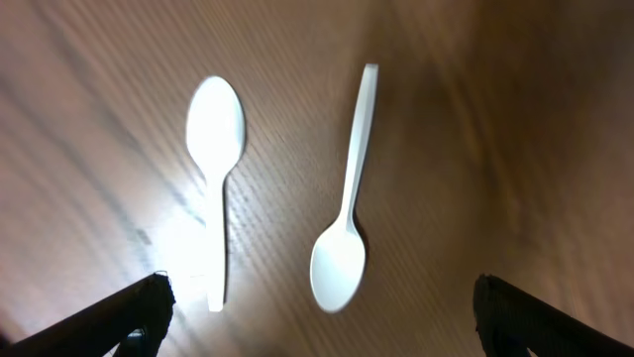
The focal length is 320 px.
How far must the fingertips go to be at the spoon at column 338, row 259?
Answer: 139 mm
